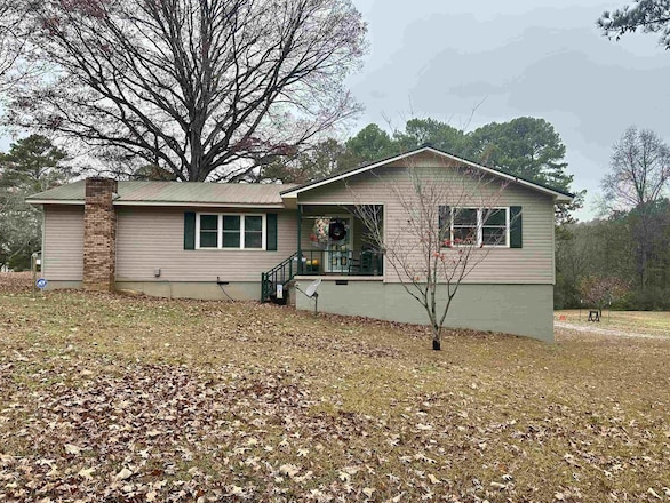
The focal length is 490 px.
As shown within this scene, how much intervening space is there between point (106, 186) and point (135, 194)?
898 millimetres

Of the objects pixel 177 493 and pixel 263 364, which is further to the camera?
pixel 263 364

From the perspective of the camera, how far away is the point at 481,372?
8.32 metres

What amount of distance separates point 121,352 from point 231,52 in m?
17.9

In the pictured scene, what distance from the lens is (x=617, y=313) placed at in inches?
1265

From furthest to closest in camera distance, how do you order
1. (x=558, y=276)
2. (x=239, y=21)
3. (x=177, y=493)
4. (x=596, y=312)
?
(x=558, y=276), (x=596, y=312), (x=239, y=21), (x=177, y=493)

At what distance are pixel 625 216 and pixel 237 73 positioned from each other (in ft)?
97.9

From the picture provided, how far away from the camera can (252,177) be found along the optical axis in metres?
24.3

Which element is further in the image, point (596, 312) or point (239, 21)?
point (596, 312)

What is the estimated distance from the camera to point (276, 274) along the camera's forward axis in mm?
15124

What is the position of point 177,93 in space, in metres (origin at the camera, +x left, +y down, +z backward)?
(7.25, -7.30, -22.70)

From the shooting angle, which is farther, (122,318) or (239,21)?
(239,21)

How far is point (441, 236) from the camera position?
11.3 metres

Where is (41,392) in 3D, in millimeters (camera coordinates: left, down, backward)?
(3172, 1528, -5280)

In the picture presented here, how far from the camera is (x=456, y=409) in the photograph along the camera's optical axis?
5876mm

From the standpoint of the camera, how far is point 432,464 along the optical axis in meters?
4.40

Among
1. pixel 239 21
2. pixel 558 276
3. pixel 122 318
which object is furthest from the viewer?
pixel 558 276

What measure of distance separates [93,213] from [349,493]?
12.8m

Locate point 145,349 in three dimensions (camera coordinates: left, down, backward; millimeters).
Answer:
(2944, 1521, -7605)

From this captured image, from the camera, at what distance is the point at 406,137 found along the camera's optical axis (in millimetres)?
37656

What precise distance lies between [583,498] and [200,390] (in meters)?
4.06

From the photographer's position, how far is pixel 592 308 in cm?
3304

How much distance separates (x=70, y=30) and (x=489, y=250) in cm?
1778
